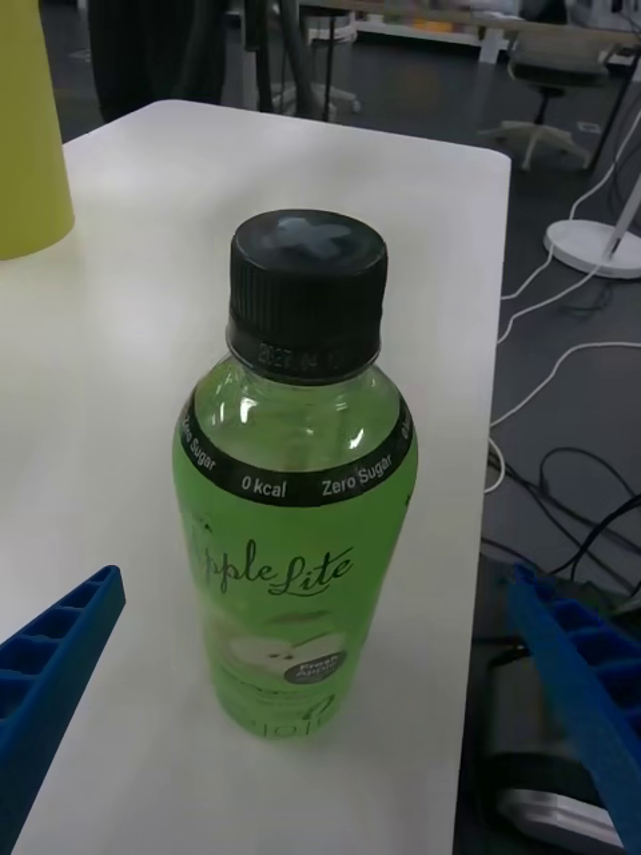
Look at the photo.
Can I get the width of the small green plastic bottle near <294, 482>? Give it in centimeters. 5.9
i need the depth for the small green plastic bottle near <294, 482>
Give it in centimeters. 11.1
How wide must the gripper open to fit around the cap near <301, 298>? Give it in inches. 1.1
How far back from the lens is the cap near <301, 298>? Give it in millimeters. 92
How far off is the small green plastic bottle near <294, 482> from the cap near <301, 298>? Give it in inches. 1.5
